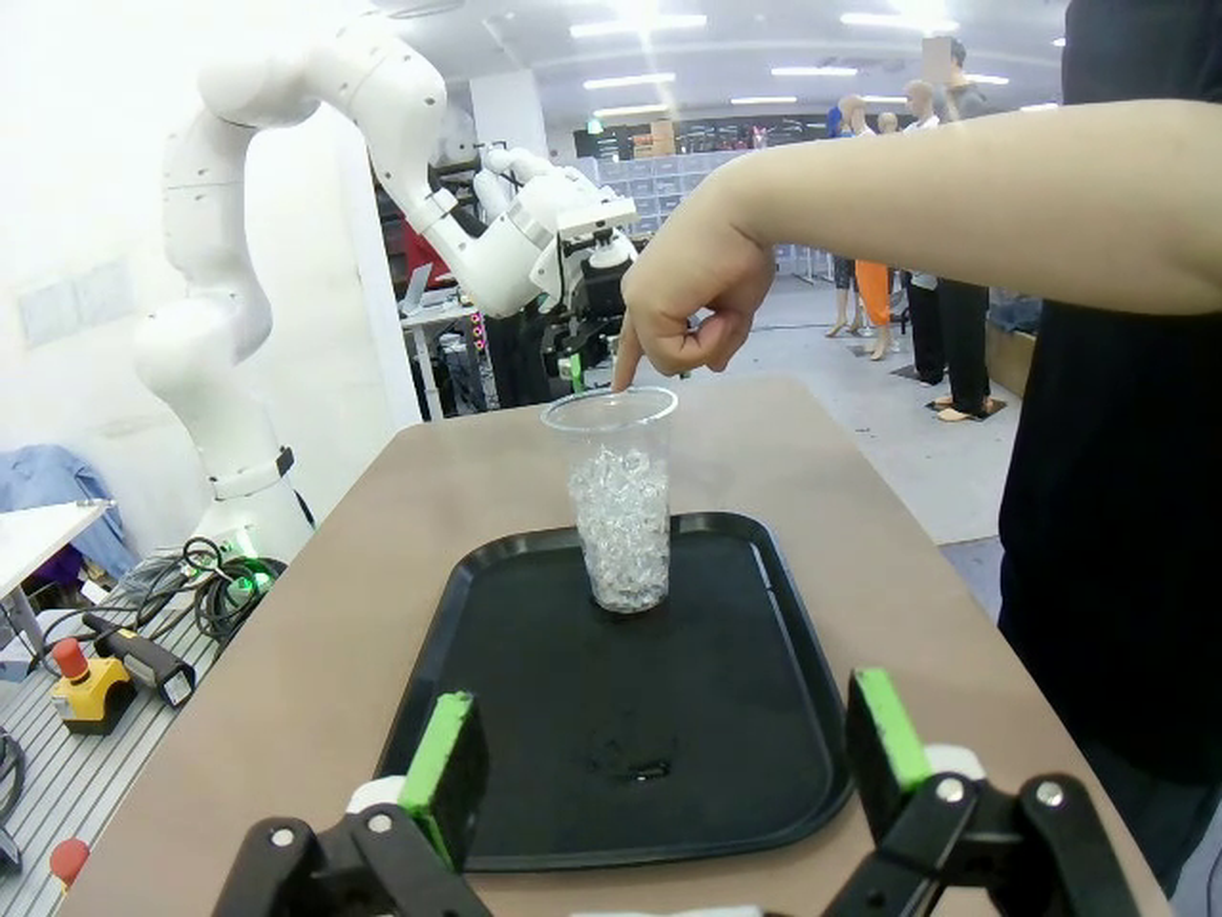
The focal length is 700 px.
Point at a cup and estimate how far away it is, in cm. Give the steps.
Position in the image: (625, 497)
Edge pixels: (609, 390), (609, 610)
Apparent size = 610 - 390 = 220 px
Physical size ≈ 15.0 cm
Distance = focal length × physical size / apparent size = 700 × 15.0 / 220 = 47.7 cm
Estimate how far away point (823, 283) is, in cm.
606.4
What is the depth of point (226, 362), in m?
0.76
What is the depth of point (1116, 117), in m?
0.20
